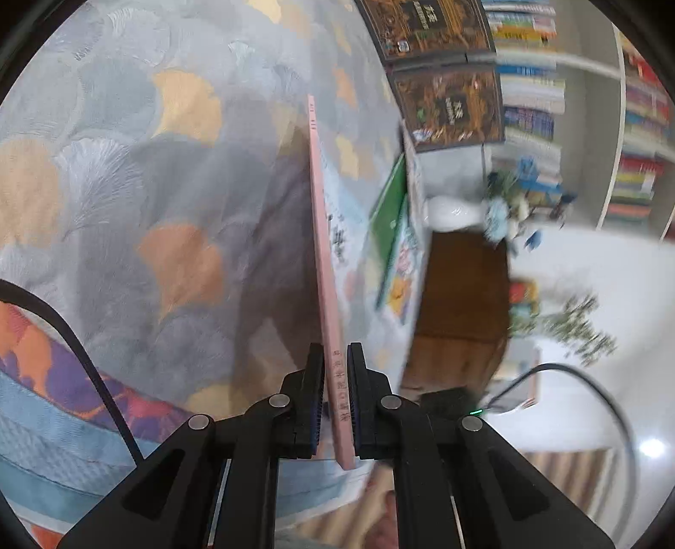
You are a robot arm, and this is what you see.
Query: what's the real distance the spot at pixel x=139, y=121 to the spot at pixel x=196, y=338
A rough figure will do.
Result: Straight line: 120 mm.
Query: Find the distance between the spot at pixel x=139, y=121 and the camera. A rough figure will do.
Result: About 83 mm from the camera.
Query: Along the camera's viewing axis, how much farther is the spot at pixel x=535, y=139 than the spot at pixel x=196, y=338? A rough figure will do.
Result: The spot at pixel x=535, y=139 is 322 mm farther back.
